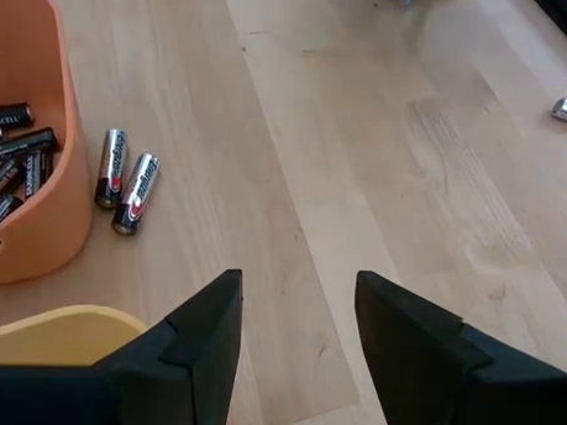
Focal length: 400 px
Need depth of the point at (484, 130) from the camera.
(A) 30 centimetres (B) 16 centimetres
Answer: A
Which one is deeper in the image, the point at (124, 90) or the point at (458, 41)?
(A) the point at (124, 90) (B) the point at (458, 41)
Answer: B
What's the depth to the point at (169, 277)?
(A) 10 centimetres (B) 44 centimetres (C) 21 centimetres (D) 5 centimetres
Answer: C
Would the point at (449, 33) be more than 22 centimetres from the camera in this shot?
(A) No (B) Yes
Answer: B
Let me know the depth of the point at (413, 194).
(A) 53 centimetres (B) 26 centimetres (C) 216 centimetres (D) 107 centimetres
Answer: B
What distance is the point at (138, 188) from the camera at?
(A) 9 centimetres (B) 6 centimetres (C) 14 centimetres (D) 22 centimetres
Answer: D
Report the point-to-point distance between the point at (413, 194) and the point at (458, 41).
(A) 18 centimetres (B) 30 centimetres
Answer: A
